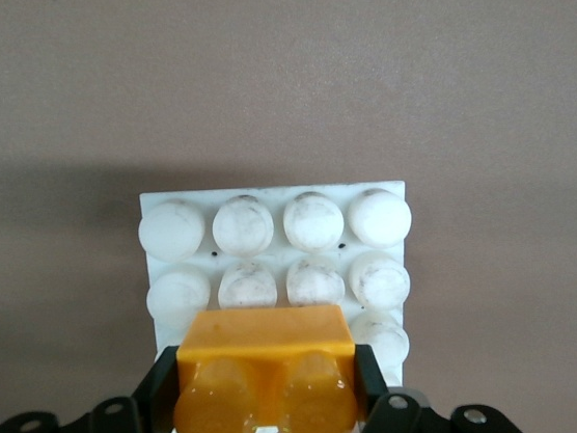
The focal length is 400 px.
The yellow block near (267, 372) has a depth from the camera of 13.9 cm.
The distance from the camera to pixel (153, 219) is 17.6 cm.
The distance from the camera to pixel (131, 172) is 19.2 cm.
Ranking pixel (478, 216) and pixel (80, 420) by depth, the farther comes out as pixel (478, 216).
The range from the camera to pixel (311, 357) is 13.5 cm.
distance from the yellow block near (267, 372) to pixel (478, 216) is roughly 14.0 cm
The z-distance from the camera to pixel (82, 142) is 18.7 cm.
